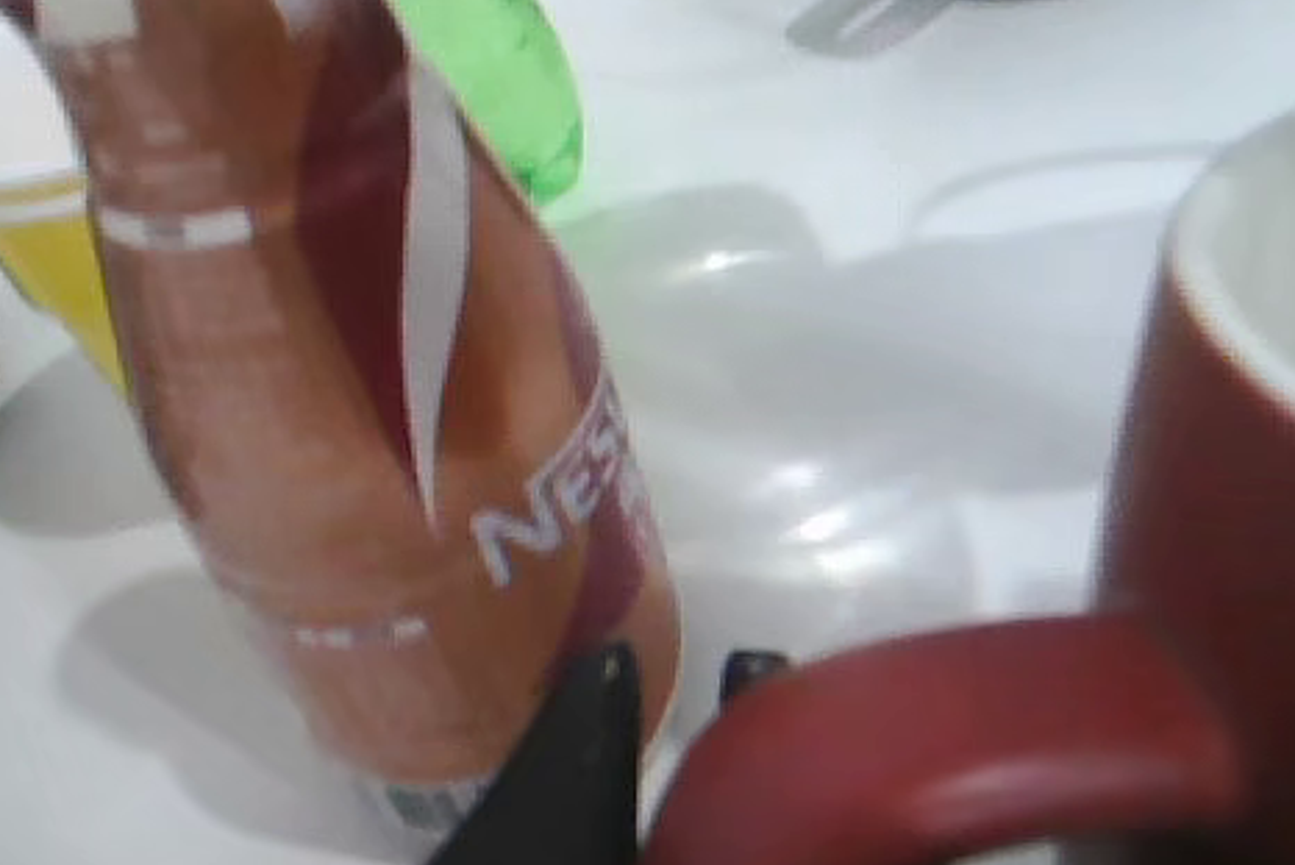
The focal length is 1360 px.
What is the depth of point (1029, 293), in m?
0.26
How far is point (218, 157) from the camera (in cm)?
13.0
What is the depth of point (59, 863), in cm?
21.1
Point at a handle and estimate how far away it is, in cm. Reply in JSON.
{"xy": [896, 760], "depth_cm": 7.2}
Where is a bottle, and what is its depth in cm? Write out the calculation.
Pixel: (376, 401)
Edges: (114, 320), (502, 175)
Span in pixels = √((502 - 114)² + (320 - 175)²) = 414 px
Real span ≈ 4.5 cm
Depth = focal length · real span / span in pixels = 1360 · 4.5 / 414 = 14.8 cm
